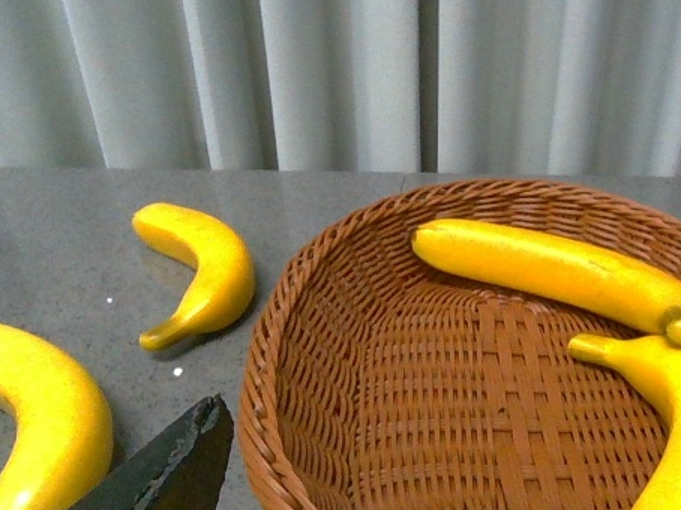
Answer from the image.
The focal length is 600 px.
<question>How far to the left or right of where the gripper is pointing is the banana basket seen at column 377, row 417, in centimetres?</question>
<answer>Left 2.3 centimetres</answer>
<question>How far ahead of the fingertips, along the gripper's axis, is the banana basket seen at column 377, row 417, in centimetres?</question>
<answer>Around 15.1 centimetres</answer>
